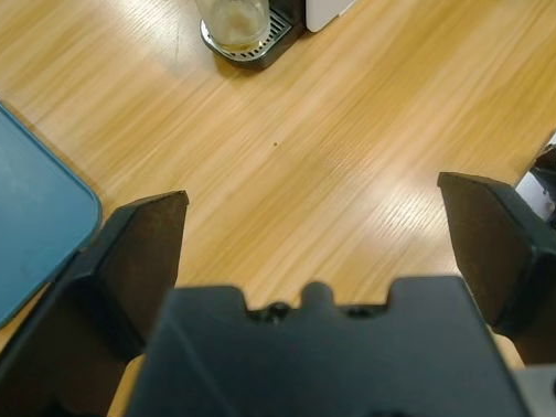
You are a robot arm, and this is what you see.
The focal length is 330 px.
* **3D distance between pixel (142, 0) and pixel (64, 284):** 0.440 m
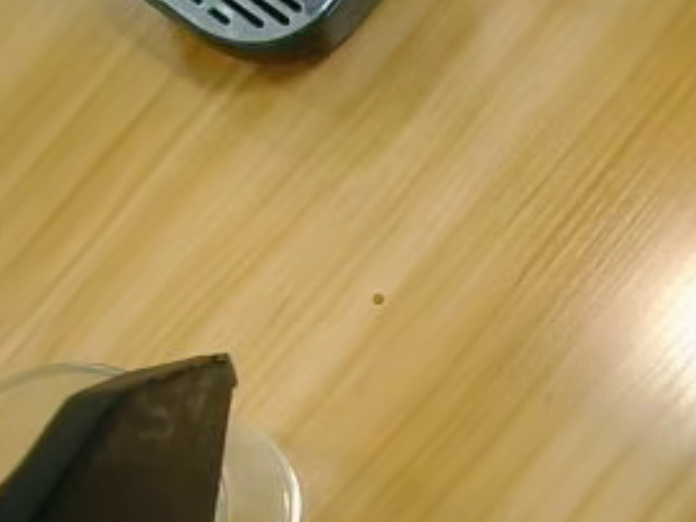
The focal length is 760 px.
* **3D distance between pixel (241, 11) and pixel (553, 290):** 0.139 m
